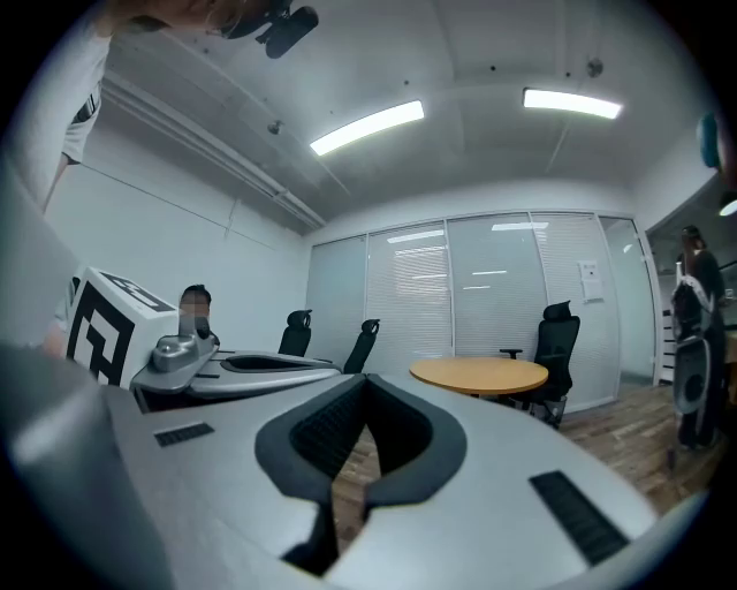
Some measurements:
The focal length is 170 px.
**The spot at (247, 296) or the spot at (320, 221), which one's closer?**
spot at (247, 296)

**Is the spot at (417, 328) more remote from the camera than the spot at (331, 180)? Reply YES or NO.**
NO

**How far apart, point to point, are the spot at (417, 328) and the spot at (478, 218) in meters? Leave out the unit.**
1.56

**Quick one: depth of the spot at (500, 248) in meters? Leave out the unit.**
1.68

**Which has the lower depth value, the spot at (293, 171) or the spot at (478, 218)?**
spot at (478, 218)

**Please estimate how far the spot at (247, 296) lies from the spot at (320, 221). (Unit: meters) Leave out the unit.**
1.71

